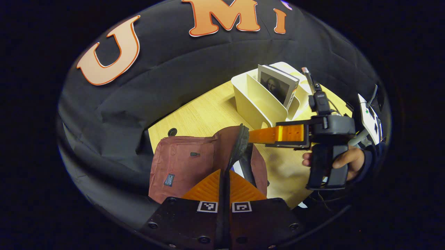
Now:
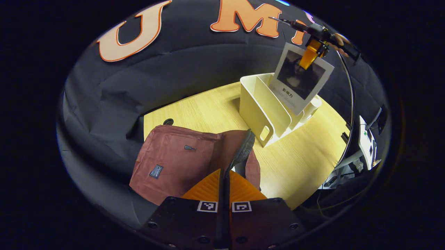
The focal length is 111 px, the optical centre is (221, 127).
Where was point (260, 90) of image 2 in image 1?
[252, 86]
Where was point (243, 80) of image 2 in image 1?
[234, 81]
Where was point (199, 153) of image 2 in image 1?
[203, 156]
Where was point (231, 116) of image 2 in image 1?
[230, 116]
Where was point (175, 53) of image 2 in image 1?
[162, 66]
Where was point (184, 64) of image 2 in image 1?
[173, 74]
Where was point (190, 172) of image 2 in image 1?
[201, 176]
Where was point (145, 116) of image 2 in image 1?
[149, 129]
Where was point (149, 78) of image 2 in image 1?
[144, 93]
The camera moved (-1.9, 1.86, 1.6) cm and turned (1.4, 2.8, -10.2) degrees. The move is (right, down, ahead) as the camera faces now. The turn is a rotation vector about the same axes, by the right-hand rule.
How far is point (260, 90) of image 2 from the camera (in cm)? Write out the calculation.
Match in image 1: (252, 86)
Lens distortion: too large to triangulate
Estimated depth ~ 41.9 cm
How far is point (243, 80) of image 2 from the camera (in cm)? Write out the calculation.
Match in image 1: (234, 81)
Lens distortion: too large to triangulate
Estimated depth ~ 38.6 cm
